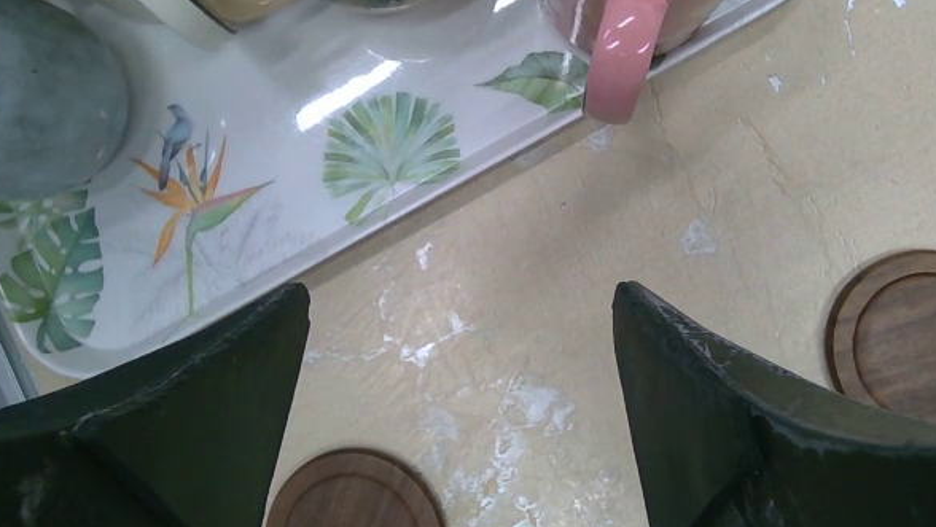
Query: Would the gripper have to move left or right to meet the dark brown coaster at (355,510)?
Result: left
Query: Is the fingertip distance to the leaf-patterned tray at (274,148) shorter than 4 inches?
Result: no
Query: So is the grey cup left of the fingers, or right of them?
Result: left
